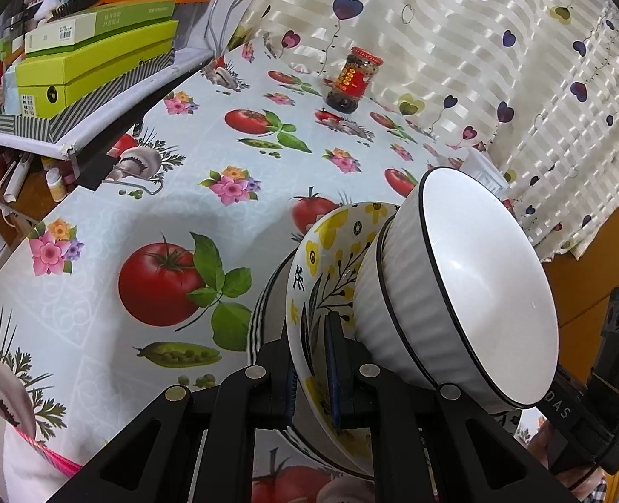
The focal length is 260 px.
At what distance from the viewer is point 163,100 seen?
0.267m

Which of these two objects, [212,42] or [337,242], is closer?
[337,242]

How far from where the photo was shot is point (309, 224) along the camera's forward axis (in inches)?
9.98

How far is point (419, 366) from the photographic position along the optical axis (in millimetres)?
72

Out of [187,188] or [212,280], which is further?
[187,188]

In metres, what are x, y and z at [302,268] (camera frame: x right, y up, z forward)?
(-0.003, -0.007, 0.113)

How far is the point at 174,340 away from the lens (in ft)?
0.494

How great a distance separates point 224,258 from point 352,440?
0.162 meters

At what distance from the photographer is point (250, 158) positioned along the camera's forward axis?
0.909 feet

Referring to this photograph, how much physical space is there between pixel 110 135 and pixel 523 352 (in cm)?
48.4

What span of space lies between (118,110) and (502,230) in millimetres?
455

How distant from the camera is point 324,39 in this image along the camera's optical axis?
456 mm

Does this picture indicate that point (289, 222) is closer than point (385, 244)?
No

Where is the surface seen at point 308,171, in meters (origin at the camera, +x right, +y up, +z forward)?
(-0.002, 0.094, 0.301)

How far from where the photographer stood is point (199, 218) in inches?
8.27

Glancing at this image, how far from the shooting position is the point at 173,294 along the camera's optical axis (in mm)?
167

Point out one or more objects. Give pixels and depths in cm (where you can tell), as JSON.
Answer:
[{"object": "black-rimmed plates", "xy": [259, 321]}, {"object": "tomato-print tabletop", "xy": [156, 222], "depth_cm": 19.1}, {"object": "yellow-flowered ceramic bowl", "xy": [330, 265], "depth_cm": 13.7}]

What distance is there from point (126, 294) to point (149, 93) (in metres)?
0.363
